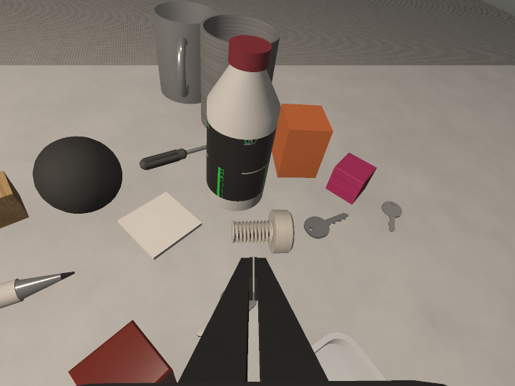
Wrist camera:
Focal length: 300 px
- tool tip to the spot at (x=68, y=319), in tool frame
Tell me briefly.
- Should be 5.2 in to the left, 2.4 in down and 1.9 in forward.
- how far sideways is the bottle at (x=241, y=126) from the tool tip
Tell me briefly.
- Should be 0.3 in to the left.
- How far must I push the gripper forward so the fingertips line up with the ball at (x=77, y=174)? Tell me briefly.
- It's 3.3 in.
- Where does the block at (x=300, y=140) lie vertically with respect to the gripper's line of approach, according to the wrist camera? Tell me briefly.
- Just 2.5 in up.
